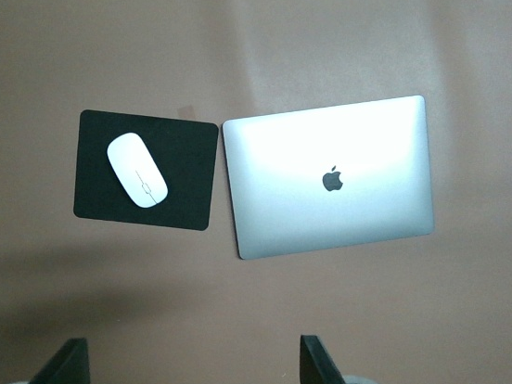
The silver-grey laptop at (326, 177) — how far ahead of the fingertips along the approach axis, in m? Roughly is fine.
0.38 m

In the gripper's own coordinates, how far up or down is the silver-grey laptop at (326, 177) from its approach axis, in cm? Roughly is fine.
up by 8 cm

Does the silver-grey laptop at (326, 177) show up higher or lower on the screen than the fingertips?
higher

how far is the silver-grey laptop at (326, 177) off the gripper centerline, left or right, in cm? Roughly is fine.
right by 17 cm

